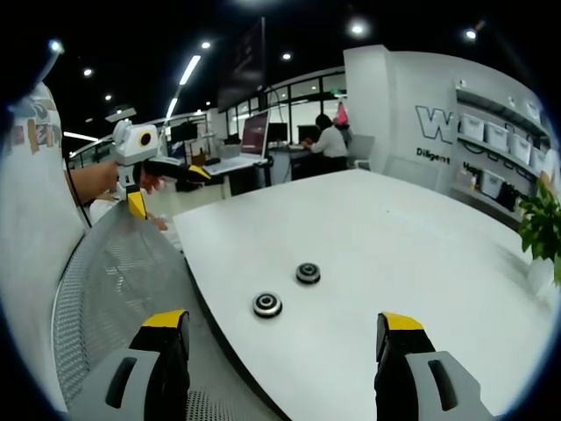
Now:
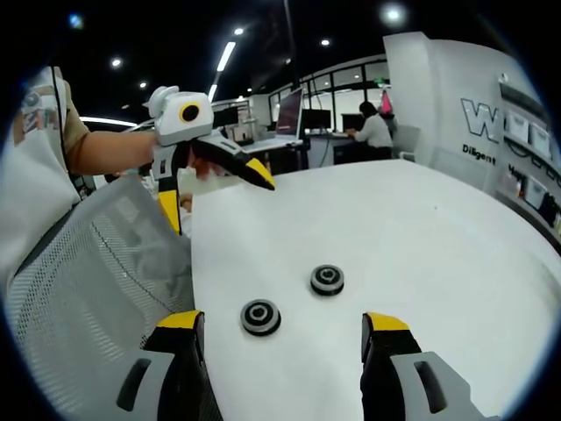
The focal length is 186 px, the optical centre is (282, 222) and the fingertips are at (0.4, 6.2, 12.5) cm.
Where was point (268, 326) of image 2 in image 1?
[274, 310]
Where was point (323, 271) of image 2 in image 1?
[305, 267]
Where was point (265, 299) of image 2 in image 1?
[268, 291]
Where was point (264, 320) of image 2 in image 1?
[271, 306]
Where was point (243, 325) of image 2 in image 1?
[254, 311]
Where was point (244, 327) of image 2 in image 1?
[255, 312]
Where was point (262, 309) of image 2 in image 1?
[268, 298]
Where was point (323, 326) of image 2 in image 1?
[313, 305]
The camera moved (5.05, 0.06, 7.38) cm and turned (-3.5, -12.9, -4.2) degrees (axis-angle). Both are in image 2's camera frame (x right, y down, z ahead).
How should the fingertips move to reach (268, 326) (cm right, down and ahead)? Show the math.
Match in image 1: (274, 310)
Lens distortion: noticeable, but triangulation still works here
Without the rotation = (274, 310) rotated by (3.5, 12.9, 4.2) degrees = (310, 298)
Parallax in x = 310 - 268 = 42 px
Pixels from centre = 310 - 282 = 28 px
Depth = (focal length * move right - pixels from centre * move ahead) / parallax = (186 * 5.05 - 28 * 7.38) / 42 = (939.3 - 206.64) / 42 = 732.66 / 42 = 17.4 cm
Right of the camera ≈ -1.5 cm
Down from the camera ≈ 11.0 cm
Offset = (right, down, depth) - fingertips = (-1.5, 11.0, 17.4) - (0.4, 6.2, 12.5) = (-1.9, 4.8, 4.9) cm
Between the fingers? no
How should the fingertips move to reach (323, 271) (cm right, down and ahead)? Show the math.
Match in image 1: (305, 267)
Lens distortion: too large to triangulate
Depth ≈ 22.7 cm
Right of the camera ≈ 5.2 cm
Down from the camera ≈ 6.3 cm
Offset = (right, down, depth) - fingertips = (5.2, 6.3, 22.7) - (0.4, 6.2, 12.5) = (4.8, 0.1, 10.2) cm
Between the fingers? no
